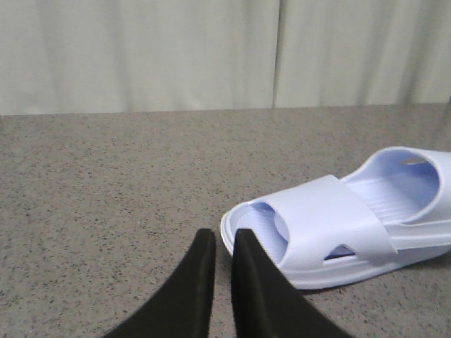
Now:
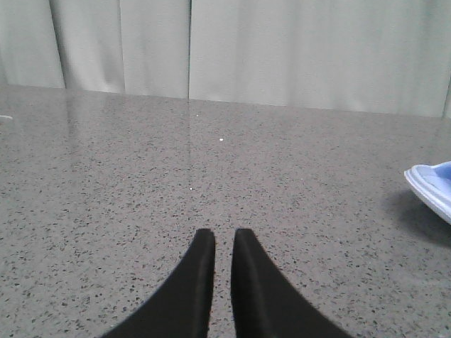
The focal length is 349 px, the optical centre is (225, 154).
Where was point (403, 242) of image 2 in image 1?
[222, 301]
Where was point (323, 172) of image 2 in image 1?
[153, 214]
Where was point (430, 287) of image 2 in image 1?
out of view
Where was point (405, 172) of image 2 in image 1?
[222, 221]
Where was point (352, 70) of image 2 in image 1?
[186, 69]
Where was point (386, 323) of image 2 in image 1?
out of view
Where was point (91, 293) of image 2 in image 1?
out of view
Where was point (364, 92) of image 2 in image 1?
[201, 90]
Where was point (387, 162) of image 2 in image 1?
[218, 184]
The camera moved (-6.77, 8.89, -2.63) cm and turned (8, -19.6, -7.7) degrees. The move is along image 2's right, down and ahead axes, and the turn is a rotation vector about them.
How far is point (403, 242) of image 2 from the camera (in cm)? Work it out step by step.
In image 1: (222, 301)
Lens distortion: small
Corrected for the turn = (222, 301) rotated by (-8, 19.6, 7.7) degrees = (324, 379)
Disparity in y = 379 - 242 = 137 px
Pixels from centre = 379 - 154 = 225 px
Depth = (focal length × move down - pixels from centre × move ahead) / disparity = (349 × 8.89 - 225 × (-2.63)) / 137 = (3102.61 - (-591.75)) / 137 = 3694.36 / 137 = 27.0 cm
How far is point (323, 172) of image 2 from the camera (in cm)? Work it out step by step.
In image 1: (153, 214)
Lens distortion: small
Corrected for the turn = (153, 214) rotated by (-8, 19.6, 7.7) degrees = (262, 262)
Disparity in y = 262 - 172 = 90 px
Pixels from centre = 262 - 154 = 108 px
Depth = (focal length × move down - pixels from centre × move ahead) / disparity = (349 × 8.89 - 108 × (-2.63)) / 90 = (3102.61 - (-284.04)) / 90 = 3386.65 / 90 = 37.6 cm
